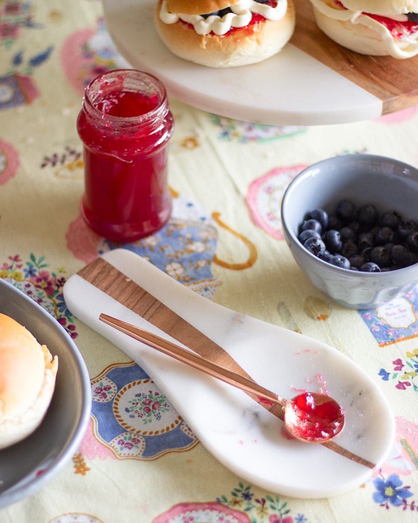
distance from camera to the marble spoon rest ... 50.1cm
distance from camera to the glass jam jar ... 53.2cm
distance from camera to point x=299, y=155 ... 64.8cm
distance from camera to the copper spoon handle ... 48.9cm
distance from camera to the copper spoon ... 47.6cm
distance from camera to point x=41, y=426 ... 46.1cm
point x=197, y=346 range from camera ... 50.8cm
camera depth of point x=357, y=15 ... 56.7cm
